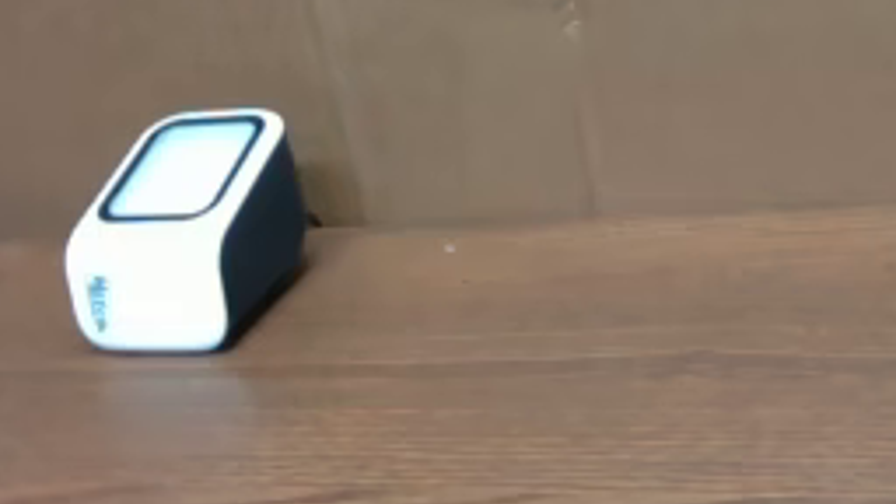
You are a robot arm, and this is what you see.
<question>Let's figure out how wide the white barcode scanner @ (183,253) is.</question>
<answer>4.5 inches</answer>
